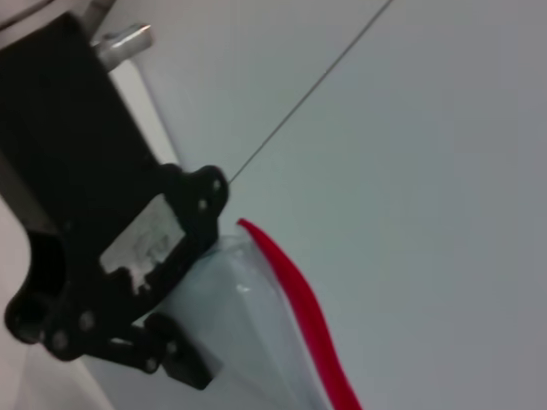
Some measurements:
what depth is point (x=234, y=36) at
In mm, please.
Roughly 585 mm

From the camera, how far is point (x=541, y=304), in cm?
Roughly 35.6 cm

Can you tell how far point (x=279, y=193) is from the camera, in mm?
Roughly 517 mm

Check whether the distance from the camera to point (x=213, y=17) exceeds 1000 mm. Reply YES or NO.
NO

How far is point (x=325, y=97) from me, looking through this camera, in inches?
Roughly 19.5 in

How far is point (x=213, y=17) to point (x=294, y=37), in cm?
Roughly 12.3 cm

